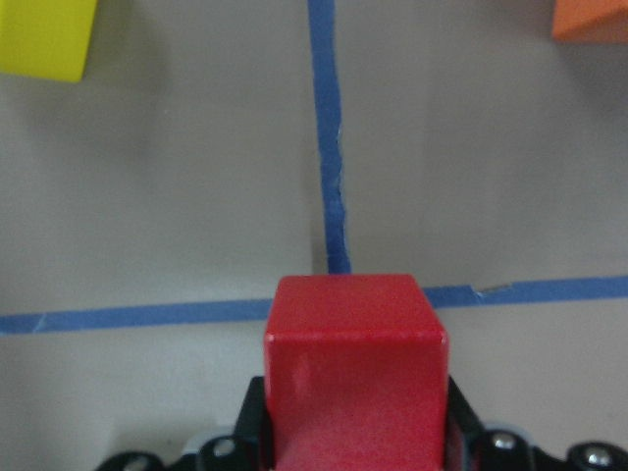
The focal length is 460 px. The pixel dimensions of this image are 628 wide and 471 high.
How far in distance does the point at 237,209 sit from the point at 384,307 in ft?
0.269

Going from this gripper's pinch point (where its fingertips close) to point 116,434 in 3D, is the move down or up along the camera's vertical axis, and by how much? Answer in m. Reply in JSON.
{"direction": "down", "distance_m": 0.039}

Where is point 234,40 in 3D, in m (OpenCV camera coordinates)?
(-0.031, -0.074, 0.174)

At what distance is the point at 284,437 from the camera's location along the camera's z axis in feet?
0.413

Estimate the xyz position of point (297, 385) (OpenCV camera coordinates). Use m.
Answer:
(-0.005, 0.040, 0.123)

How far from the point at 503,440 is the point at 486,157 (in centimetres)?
10.6

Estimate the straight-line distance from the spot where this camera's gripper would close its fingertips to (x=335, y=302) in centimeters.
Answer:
4.2

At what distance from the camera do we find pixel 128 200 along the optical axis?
0.630ft

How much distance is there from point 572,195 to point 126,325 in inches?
7.73

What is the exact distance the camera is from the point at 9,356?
21.5 cm

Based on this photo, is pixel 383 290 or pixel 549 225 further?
pixel 549 225

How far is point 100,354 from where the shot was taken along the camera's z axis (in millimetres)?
211

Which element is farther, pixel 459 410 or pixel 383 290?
pixel 383 290

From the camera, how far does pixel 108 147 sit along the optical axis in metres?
0.187

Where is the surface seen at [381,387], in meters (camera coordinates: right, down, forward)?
(0.017, 0.040, 0.122)

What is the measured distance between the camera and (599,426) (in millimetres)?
201

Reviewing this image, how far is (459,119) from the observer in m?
0.174

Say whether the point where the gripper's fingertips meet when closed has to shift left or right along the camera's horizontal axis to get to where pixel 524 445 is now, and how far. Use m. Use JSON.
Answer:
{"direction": "right", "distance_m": 0.037}

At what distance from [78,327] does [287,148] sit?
127 millimetres

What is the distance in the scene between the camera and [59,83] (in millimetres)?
182

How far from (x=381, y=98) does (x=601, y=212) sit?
9.8cm

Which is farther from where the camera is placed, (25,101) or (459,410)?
(25,101)

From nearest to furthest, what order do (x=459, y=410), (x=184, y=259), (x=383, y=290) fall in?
(x=459, y=410) → (x=383, y=290) → (x=184, y=259)

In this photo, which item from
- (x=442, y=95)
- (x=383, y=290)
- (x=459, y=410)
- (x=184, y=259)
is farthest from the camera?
(x=184, y=259)

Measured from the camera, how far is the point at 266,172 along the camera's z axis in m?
0.185

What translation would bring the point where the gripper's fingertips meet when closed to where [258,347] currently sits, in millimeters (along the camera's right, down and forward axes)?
(-37, -7, 44)

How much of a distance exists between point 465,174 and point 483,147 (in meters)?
0.012
